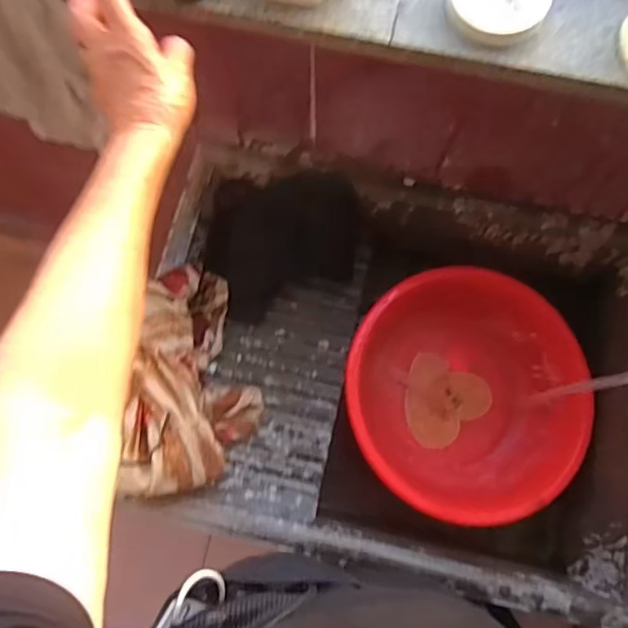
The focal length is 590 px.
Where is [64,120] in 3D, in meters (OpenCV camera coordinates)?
(-0.325, -0.252, 0.758)

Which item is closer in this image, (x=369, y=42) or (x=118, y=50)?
(x=118, y=50)

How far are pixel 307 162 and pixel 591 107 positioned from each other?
33.4cm

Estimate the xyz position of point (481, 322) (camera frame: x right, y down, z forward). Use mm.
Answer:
(237, 11, 837)

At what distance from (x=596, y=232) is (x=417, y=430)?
1.108ft

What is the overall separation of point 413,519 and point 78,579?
0.655m

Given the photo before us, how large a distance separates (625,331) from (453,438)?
25.4 centimetres

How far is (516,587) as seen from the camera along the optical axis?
60.7 centimetres

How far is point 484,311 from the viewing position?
32.72 inches

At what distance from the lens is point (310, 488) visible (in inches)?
25.58

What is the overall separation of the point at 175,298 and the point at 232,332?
3.68 inches

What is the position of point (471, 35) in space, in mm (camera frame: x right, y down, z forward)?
(138, -245, 513)

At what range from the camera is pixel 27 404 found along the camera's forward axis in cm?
28.6

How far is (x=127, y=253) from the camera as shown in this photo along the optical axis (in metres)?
0.362

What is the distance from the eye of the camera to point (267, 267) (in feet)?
2.388

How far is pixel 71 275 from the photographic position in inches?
13.05

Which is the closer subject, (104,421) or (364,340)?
(104,421)

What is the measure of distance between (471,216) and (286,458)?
14.47 inches

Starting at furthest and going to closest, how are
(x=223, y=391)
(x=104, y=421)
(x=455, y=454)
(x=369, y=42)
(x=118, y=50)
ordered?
1. (x=455, y=454)
2. (x=223, y=391)
3. (x=369, y=42)
4. (x=118, y=50)
5. (x=104, y=421)

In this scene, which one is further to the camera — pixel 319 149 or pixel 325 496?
pixel 325 496

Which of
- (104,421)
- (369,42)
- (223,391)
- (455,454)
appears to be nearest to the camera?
(104,421)

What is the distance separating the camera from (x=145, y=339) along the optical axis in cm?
63.0

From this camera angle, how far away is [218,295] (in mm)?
721
